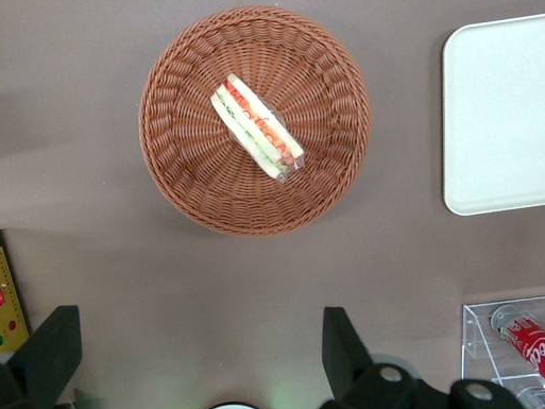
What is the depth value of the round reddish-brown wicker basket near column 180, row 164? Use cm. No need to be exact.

About 57cm.

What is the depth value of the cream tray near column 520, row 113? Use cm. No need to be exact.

About 57cm.

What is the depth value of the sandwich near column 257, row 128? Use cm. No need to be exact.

About 49cm.

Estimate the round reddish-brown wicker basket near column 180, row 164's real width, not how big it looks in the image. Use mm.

290mm wide.

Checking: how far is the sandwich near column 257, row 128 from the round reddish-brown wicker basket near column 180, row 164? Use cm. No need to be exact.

Estimated: 14cm.

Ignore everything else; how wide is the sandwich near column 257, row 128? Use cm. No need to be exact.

5cm wide.

